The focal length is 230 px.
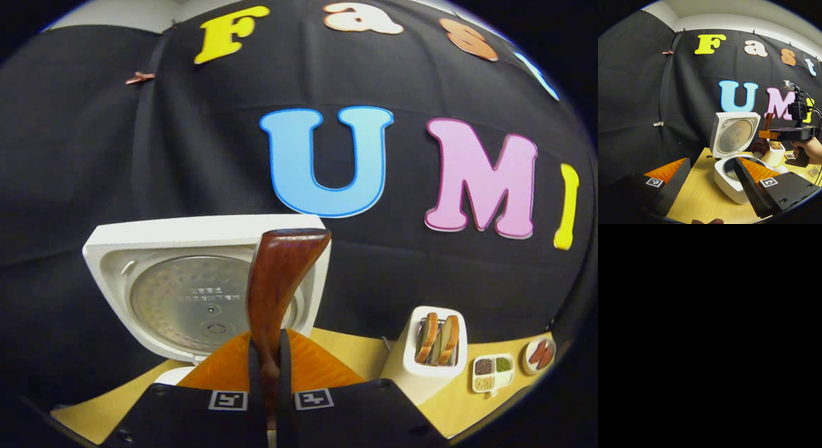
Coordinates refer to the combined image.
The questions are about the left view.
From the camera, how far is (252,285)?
0.309 ft

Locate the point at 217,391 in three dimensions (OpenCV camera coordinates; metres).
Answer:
(-0.028, 0.074, 0.060)

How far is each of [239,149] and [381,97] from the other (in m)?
0.41

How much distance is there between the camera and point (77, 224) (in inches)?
20.23

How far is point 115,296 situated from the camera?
17.5 centimetres

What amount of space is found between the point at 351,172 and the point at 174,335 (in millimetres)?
522

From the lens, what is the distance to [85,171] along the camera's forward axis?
48.2 cm

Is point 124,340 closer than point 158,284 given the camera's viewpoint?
No

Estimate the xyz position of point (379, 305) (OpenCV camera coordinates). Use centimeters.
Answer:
(24.1, 26.2, 58.7)

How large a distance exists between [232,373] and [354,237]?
1.710ft

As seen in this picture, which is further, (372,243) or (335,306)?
(335,306)

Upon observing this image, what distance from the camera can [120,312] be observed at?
7.41 inches

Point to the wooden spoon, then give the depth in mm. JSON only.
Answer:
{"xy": [277, 279], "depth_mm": 93}

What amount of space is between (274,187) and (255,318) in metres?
0.50

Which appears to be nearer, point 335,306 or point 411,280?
point 411,280

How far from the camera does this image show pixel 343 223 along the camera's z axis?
56.8 cm

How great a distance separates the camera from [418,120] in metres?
0.45

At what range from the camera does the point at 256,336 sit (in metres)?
0.10
